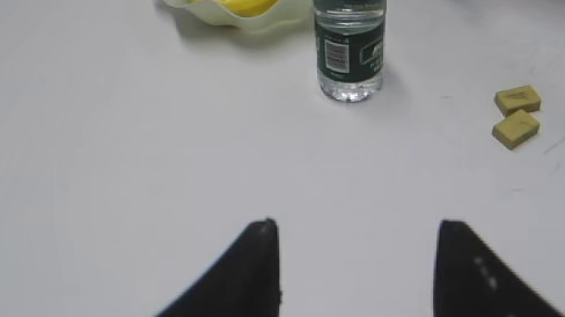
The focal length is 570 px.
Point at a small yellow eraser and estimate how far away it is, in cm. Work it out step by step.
Pixel: (519, 126)
Opposite edges: (499, 140), (533, 118)
Apparent size = sqrt((533 - 499)^2 + (140 - 118)^2) = 40 px
Physical size ≈ 3.4 cm
Distance from the camera = focal length * physical size / apparent size = 570 * 3.4 / 40 = 48.5 cm
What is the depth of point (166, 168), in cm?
44.6
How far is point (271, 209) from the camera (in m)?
0.418
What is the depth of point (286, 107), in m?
0.491
